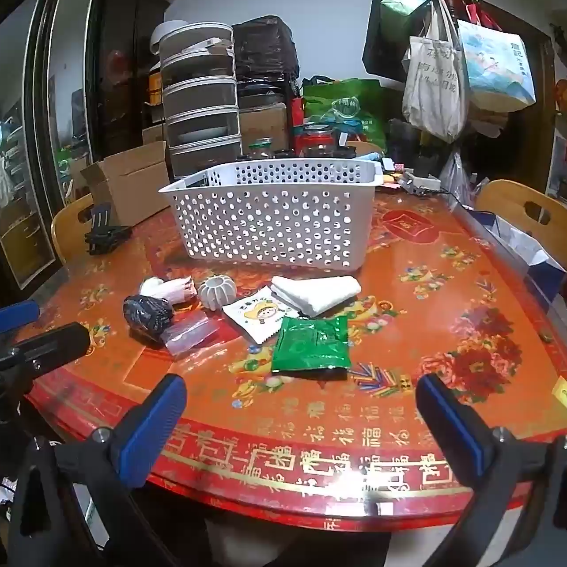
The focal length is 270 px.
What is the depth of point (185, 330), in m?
0.247
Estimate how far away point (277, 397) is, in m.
0.212
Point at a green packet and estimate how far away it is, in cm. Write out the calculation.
Location: (308, 344)
Endpoints: (276, 344), (347, 340)
Span in the image = sqrt((347 - 276)^2 + (344 - 340)^2) = 71 px
Actual span: about 6.6 cm
Depth = focal length * actual span / span in the image = 270 * 6.6 / 71 = 25.1 cm
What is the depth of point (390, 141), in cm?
108.8
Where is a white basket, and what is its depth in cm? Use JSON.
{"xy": [278, 211], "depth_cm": 30.6}
